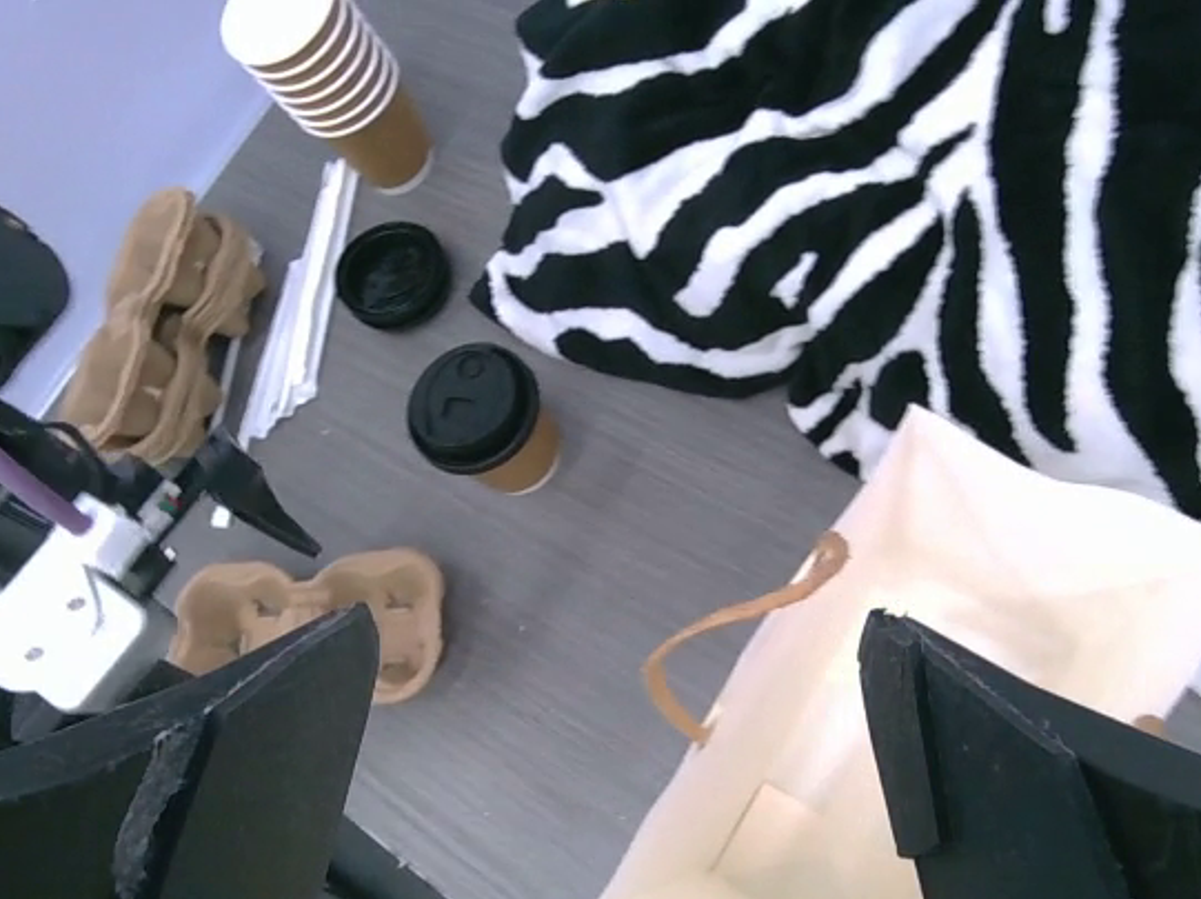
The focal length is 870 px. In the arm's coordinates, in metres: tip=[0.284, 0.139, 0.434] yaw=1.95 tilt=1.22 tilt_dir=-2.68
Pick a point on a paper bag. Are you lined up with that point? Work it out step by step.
Paper bag: at (760, 884)
Going straight down, the gripper lands at: (782, 774)
Gap right in the image ≈ -0.017 m
Gap up in the image ≈ -0.063 m
Image right, in the arm's axes = (cos(yaw), sin(yaw)) = (cos(1.95), sin(1.95)) = (-0.370, 0.929)
Image up, in the arm's axes = (-sin(yaw), cos(yaw)) = (-0.929, -0.370)
Move = gap right * image right + gap up * image up = -0.017 * (-0.370, 0.929) + (-0.063) * (-0.929, -0.370) = (0.065, 0.008) m
Target = tip + move = (0.284, 0.139) + (0.065, 0.008) = (0.349, 0.147) m
Length of the move = sqrt(0.065^2 + 0.008^2) = 0.065 m
Lined up (within 0.02 m)? 0.065 >= 0.02, so no
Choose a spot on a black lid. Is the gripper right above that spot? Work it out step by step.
Black lid: at (476, 400)
Going straight down, the gripper lands at: (782, 774)
Gap right in the image ≈ -0.171 m
Gap up in the image ≈ 0.221 m
Image right, in the arm's axes = (cos(yaw), sin(yaw)) = (cos(1.95), sin(1.95)) = (-0.370, 0.929)
Image up, in the arm's axes = (-sin(yaw), cos(yaw)) = (-0.929, -0.370)
Move = gap right * image right + gap up * image up = -0.171 * (-0.370, 0.929) + 0.221 * (-0.929, -0.370) = (-0.142, -0.241) m
Target = tip + move = (0.284, 0.139) + (-0.142, -0.241) = (0.142, -0.102) m
Length of the move = sqrt((-0.142)^2 + (-0.241)^2) = 0.280 m
Lined up (within 0.02 m)? 0.280 >= 0.02, so no
